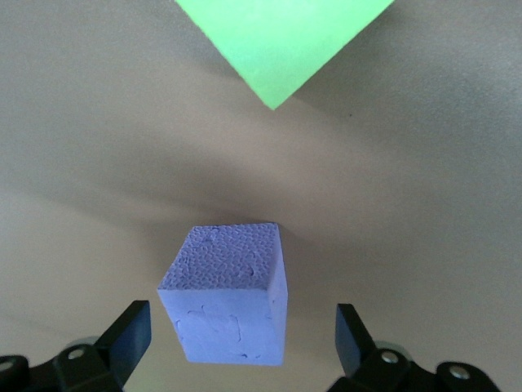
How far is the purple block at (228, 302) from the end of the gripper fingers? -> Approximately 0.012 m.
